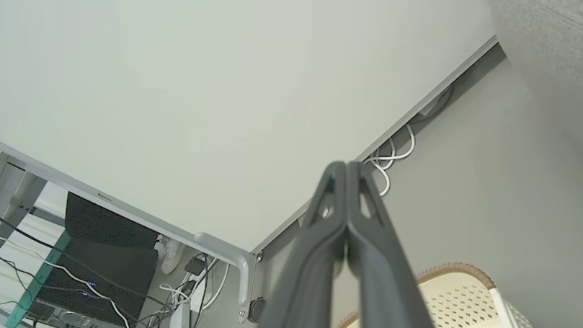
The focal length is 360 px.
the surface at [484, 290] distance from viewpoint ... 42 cm
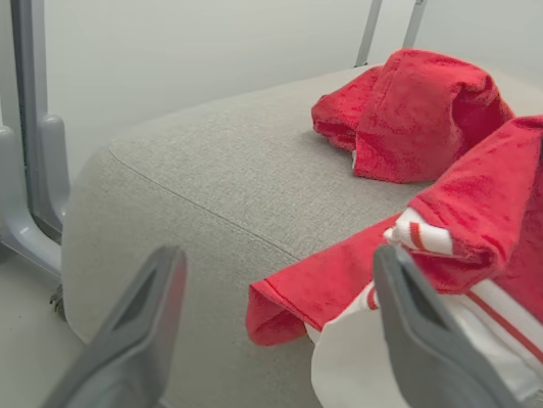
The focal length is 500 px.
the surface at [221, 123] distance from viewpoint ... 54 cm
